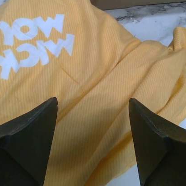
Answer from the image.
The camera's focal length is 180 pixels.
Query: Measure the gap from the fingertips to the pillowcase at (90, 78). Round it.
Result: 4 centimetres
